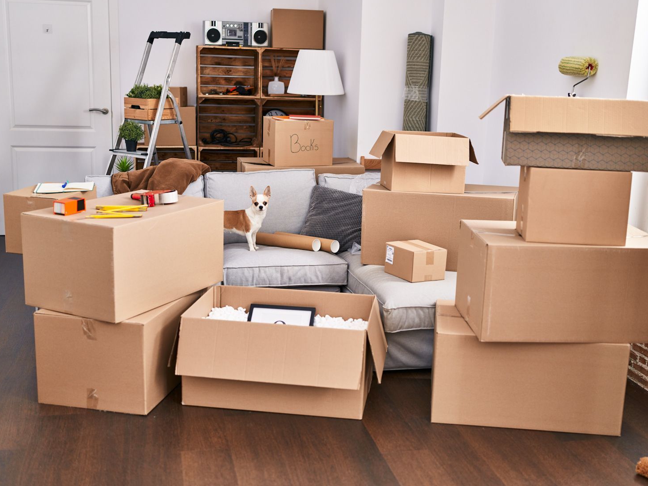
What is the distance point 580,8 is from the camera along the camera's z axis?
11.2 ft

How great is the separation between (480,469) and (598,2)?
227 centimetres

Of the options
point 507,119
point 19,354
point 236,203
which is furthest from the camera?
point 236,203

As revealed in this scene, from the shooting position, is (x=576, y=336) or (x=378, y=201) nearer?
(x=576, y=336)

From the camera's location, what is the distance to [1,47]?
5443 mm

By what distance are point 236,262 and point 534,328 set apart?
1.52 meters

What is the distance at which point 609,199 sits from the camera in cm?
228

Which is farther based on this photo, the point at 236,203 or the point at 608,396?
the point at 236,203

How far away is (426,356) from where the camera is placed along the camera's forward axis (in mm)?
3048

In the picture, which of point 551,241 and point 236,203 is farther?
point 236,203

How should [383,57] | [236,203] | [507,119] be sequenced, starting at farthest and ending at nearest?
[383,57] → [236,203] → [507,119]

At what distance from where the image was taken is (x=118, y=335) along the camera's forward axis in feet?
8.37

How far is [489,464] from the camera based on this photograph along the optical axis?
230 cm

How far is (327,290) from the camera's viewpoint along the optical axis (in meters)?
3.50

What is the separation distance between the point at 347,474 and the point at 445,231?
1.41 meters

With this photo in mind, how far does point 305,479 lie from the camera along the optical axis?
2.20 meters

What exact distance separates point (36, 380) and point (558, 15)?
3.11 m

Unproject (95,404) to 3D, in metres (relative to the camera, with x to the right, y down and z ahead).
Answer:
(-0.87, 0.62, 2.65)

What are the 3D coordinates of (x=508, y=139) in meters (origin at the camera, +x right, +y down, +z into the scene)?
(0.61, -0.34, 2.26)

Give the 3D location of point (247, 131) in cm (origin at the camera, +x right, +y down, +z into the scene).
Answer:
(-67, -99, 609)

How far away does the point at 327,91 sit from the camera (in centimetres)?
496

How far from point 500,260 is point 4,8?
15.6 ft

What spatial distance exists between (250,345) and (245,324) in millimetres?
79
